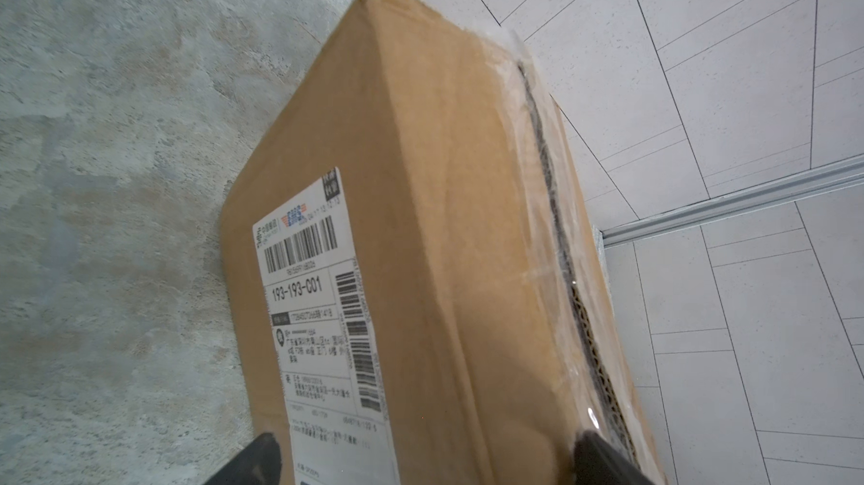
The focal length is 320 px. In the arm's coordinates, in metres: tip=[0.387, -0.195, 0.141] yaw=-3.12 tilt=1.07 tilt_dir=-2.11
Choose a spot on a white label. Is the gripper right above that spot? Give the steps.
White label: at (346, 472)
Going straight down, the gripper lands at: (422, 451)
Offset right in the picture ≈ -0.004 m
Offset up in the picture ≈ -0.009 m
Picture right, in the arm's axes = (cos(yaw), sin(yaw)) = (cos(-3.12), sin(-3.12)) = (-1.000, -0.022)
Picture up, in the arm's axes = (-sin(yaw), cos(yaw)) = (0.022, -1.000)
Move = offset right × picture right + offset up × picture up = -0.004 × (-1.000, -0.022) + (-0.009) × (0.022, -1.000) = (0.004, 0.009) m
Goal = tip + move = (0.387, -0.195) + (0.004, 0.009) = (0.391, -0.186) m
Length of the move = √(0.004² + 0.009²) = 0.010 m
Lined up (within 0.02 m)? 0.010 < 0.02, so yes
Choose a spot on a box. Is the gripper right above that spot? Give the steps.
Box: at (429, 350)
Going straight down, the gripper lands at: (422, 451)
Offset right in the picture ≈ -0.016 m, after correcting for the viewing angle (in raw pixels, the point is right of the landing spot)
Offset up in the picture ≈ 0.023 m
Picture right, in the arm's axes = (cos(yaw), sin(yaw)) = (cos(-3.12), sin(-3.12)) = (-1.000, -0.022)
Picture up, in the arm's axes = (-sin(yaw), cos(yaw)) = (0.022, -1.000)
Move = offset right × picture right + offset up × picture up = -0.016 × (-1.000, -0.022) + 0.023 × (0.022, -1.000) = (0.017, -0.023) m
Goal = tip + move = (0.387, -0.195) + (0.017, -0.023) = (0.404, -0.218) m
Length of the move = √(0.017² + (-0.023)²) = 0.029 m
Lined up (within 0.02 m)? 0.029 ≥ 0.02, so no
